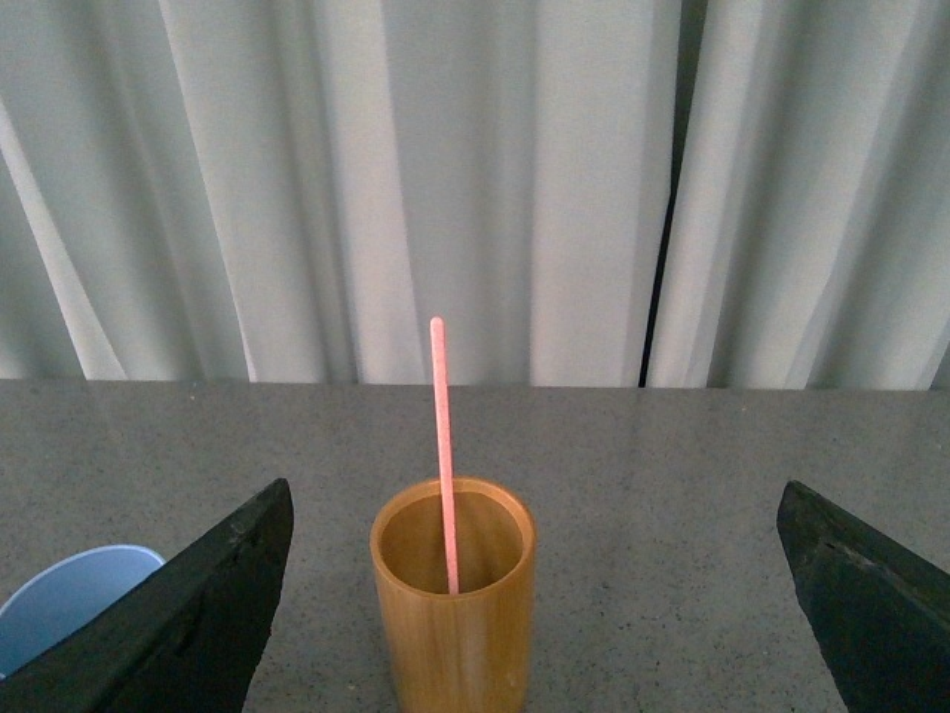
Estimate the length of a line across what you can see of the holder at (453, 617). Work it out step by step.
True size ≈ 7.2 cm
Edge pixels: (377, 594), (532, 594)
Size in pixels = 532 - 377 = 155 px
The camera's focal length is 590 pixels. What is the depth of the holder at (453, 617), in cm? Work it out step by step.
Depth = focal length * true size / size in pixels = 590 * 7.2 / 155 = 27.4 cm
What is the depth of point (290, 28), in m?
0.506
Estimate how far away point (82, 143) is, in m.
0.528
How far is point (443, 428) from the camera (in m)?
0.305
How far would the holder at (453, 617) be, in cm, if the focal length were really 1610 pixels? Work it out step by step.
Depth = focal length * true size / size in pixels = 1610 * 7.2 / 155 = 74.8 cm
